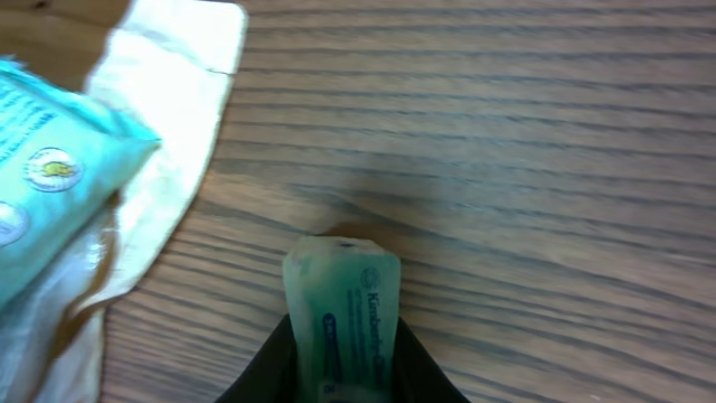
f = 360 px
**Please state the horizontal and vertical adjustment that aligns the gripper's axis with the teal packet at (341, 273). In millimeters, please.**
About 2 mm left and 27 mm up.

